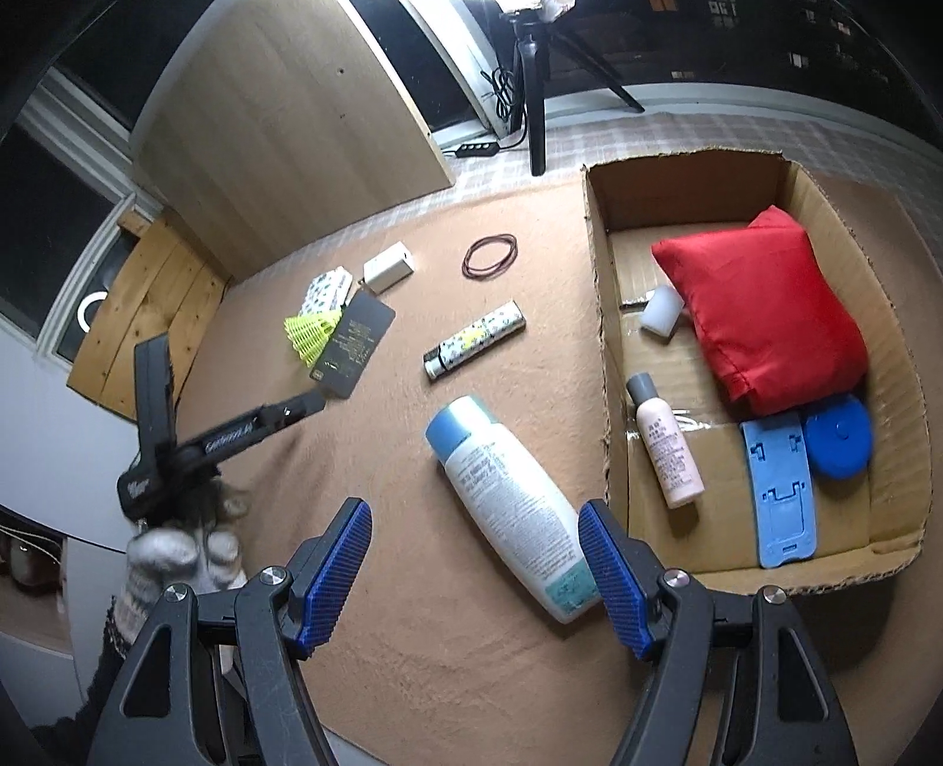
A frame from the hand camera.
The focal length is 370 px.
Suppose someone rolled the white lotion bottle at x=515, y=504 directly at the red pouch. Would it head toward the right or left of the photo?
right

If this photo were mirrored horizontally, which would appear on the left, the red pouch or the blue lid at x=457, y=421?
the red pouch

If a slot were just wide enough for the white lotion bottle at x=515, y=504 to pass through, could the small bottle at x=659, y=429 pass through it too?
yes

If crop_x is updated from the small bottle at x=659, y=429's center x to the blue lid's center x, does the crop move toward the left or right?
left

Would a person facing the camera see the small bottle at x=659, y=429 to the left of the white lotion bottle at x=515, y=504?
yes

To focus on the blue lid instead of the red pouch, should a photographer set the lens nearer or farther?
farther

